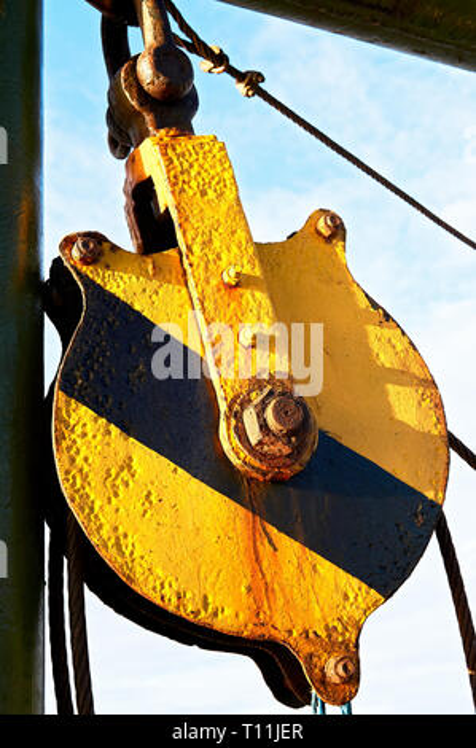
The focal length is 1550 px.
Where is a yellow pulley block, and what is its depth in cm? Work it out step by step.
Location: (245, 420)
Opposite edges: (140, 148), (351, 697)
Size in pixels = √((351 − 140)² + (697 − 148)²) = 588 px
Actual size ≈ 60.0 cm
Distance = focal length × actual size / size in pixels = 1550 × 60.0 / 588 = 158.2 cm
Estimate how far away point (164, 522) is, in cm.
151.6
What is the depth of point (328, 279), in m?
1.74
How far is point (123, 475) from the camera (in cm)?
152.4
